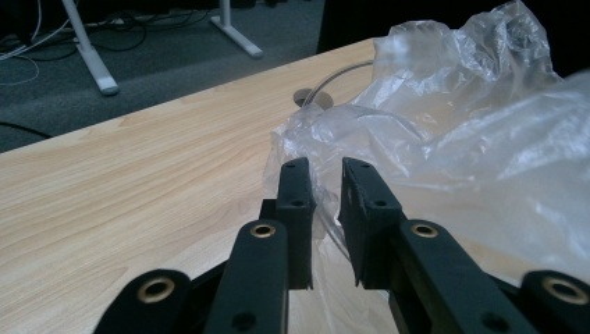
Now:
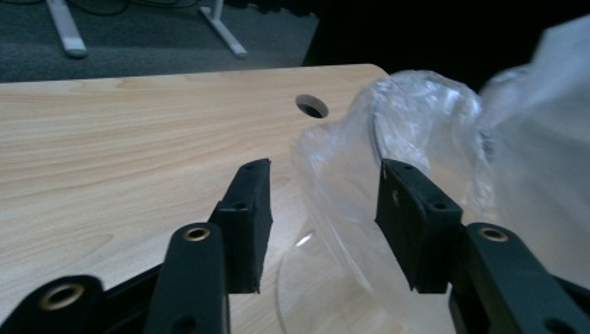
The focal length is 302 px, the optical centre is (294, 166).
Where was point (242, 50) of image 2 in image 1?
[257, 50]
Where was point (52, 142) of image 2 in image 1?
[68, 191]
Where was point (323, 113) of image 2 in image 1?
[324, 104]
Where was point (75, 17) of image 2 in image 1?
[104, 58]
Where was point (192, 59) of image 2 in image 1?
[212, 70]
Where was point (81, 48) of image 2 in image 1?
[113, 85]
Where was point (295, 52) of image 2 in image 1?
[310, 38]
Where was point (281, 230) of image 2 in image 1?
hidden
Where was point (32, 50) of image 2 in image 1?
[75, 98]
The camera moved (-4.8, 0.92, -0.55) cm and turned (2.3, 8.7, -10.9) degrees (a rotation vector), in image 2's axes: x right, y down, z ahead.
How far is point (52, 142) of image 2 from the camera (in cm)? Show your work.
Same point in image 1: (68, 191)
Lens distortion: small
With the camera's turn undone = (68, 191) rotated by (-2.3, -8.7, 10.9) degrees = (-16, 153)
Disparity in x = -16 − 52 = -68 px
Pixels from centre = -16 − 294 = -310 px
Depth = (focal length × move right − pixels from centre × move ahead) ÷ disparity = (302 × (-4.8) − (-310) × (-0.55)) ÷ (-68) = (-1449.6 − 170.5) ÷ (-68) = -1620.1 ÷ (-68) = 23.8 cm
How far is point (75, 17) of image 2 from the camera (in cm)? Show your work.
Same point in image 1: (104, 58)
Lens distortion: small
With the camera's turn undone = (104, 58) rotated by (-2.3, -8.7, 10.9) degrees = (63, 19)
Disparity in x = 63 − 75 = -12 px
Pixels from centre = 63 − 294 = -231 px
Depth = (focal length × move right − pixels from centre × move ahead) ÷ disparity = (302 × (-4.8) − (-231) × (-0.55)) ÷ (-12) = (-1449.6 − 127.05) ÷ (-12) = -1576.65 ÷ (-12) = 131.4 cm
